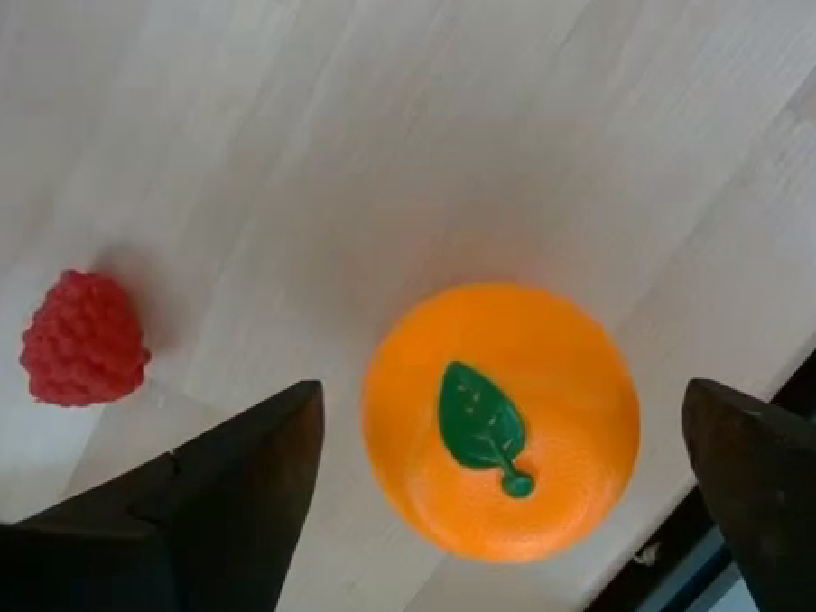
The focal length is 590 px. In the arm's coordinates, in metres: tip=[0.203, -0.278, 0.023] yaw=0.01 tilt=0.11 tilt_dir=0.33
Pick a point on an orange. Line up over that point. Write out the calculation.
Orange: pixel (502, 425)
Going straight down, the gripper lands at: (489, 403)
Error right in the image ≈ -0.003 m
Error up in the image ≈ 0.009 m (measured parallel to the ground, though from here the point appears below the landing spot)
Image right, in the arm's axes = (cos(yaw), sin(yaw)) = (cos(0.01), sin(0.01)) = (1.000, 0.010)
Image up, in the arm's axes = (-sin(yaw), cos(yaw)) = (-0.010, 1.000)
Move = error right × image right + error up × image up = -0.003 × (1.000, 0.010) + 0.009 × (-0.010, 1.000) = (-0.003, 0.009) m
Target = tip + move = (0.203, -0.278) + (-0.003, 0.009) = (0.200, -0.269) m
Length of the move = √((-0.003)² + 0.009²) = 0.009 m
Already lined up (within 0.02 m)? 0.009 < 0.02, so yes
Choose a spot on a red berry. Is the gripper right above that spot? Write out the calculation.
Red berry: pixel (83, 338)
Going straight down, the gripper lands at: (489, 403)
Error right in the image ≈ -0.076 m
Error up in the image ≈ 0.011 m
Image right, in the arm's axes = (cos(yaw), sin(yaw)) = (cos(0.01), sin(0.01)) = (1.000, 0.010)
Image up, in the arm's axes = (-sin(yaw), cos(yaw)) = (-0.010, 1.000)
Move = error right × image right + error up × image up = -0.076 × (1.000, 0.010) + 0.011 × (-0.010, 1.000) = (-0.076, 0.010) m
Target = tip + move = (0.203, -0.278) + (-0.076, 0.010) = (0.127, -0.268) m
Length of the move = √((-0.076)² + 0.010²) = 0.077 m
Lined up (within 0.02 m)? 0.077 ≥ 0.02, so no
